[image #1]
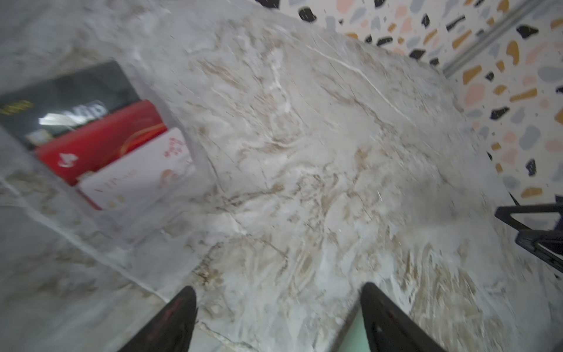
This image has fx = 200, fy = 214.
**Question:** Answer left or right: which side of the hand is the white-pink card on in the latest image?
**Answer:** Left

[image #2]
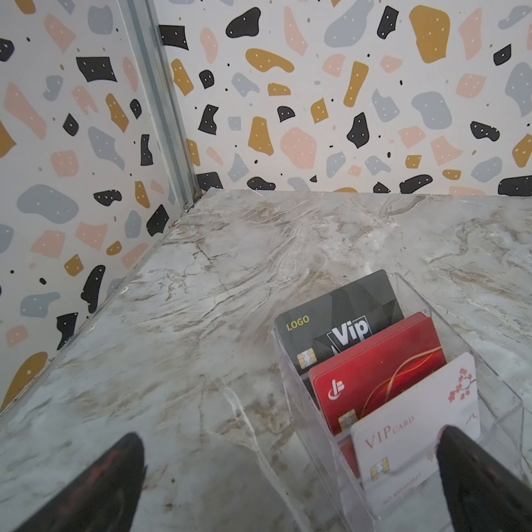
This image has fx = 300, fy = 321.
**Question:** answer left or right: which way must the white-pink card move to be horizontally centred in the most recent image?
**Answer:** Left

